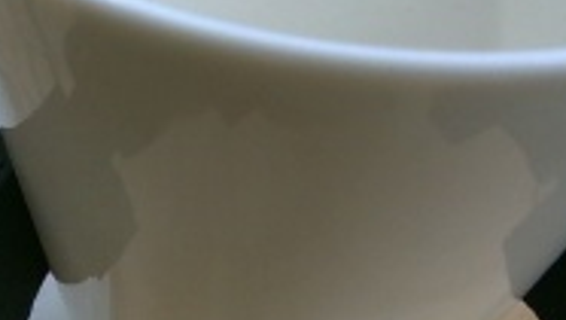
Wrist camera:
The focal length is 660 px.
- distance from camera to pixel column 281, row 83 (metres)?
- Around 0.041 m
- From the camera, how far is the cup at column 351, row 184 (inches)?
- Around 1.9 in
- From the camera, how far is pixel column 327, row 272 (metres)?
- Around 0.057 m
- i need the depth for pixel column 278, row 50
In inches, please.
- Around 1.6 in
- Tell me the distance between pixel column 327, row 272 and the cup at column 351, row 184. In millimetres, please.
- Around 12 mm
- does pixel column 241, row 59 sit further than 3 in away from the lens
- No
